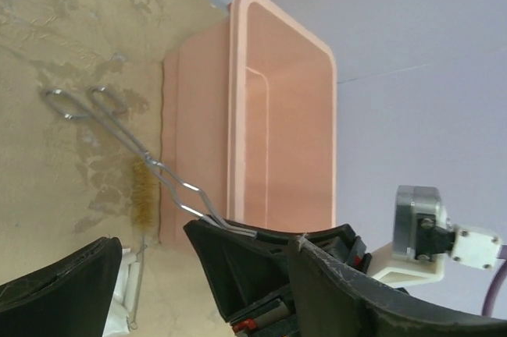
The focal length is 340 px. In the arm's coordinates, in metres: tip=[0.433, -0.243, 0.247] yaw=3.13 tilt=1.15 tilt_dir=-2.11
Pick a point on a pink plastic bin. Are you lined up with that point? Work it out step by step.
Pink plastic bin: pixel (262, 125)
Going straight down, the gripper lands at: (18, 226)
Gap right in the picture ≈ 0.323 m
Gap up in the picture ≈ 0.149 m
Picture right, in the arm's axes = (cos(yaw), sin(yaw)) = (cos(3.13), sin(3.13)) = (-1.000, 0.012)
Picture up, in the arm's axes = (-sin(yaw), cos(yaw)) = (-0.012, -1.000)
Move = gap right × picture right + gap up × picture up = 0.323 × (-1.000, 0.012) + 0.149 × (-0.012, -1.000) = (-0.325, -0.145) m
Target = tip + move = (0.433, -0.243) + (-0.325, -0.145) = (0.108, -0.388) m
Length of the move = √((-0.325)² + (-0.145)²) = 0.356 m
Lined up (within 0.02 m)? 0.356 ≥ 0.02, so no
